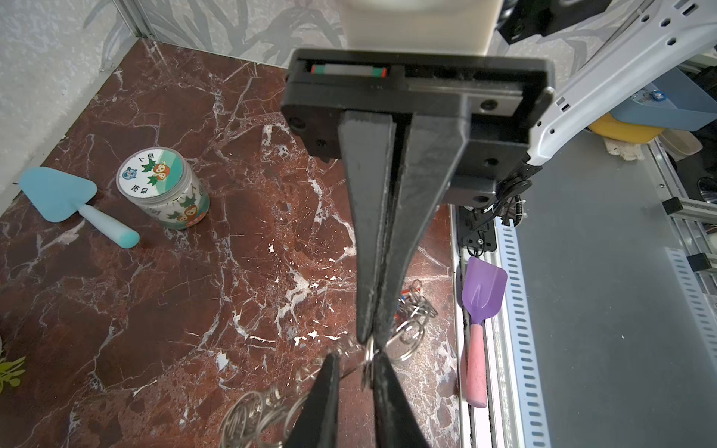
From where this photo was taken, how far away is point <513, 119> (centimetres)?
10.0 cm.
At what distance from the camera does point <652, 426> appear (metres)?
0.380 m.
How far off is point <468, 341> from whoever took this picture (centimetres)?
39.0 cm.
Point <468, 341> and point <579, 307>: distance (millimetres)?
224 mm.
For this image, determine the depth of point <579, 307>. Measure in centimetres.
44.0 cm.
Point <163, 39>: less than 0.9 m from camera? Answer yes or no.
Yes.
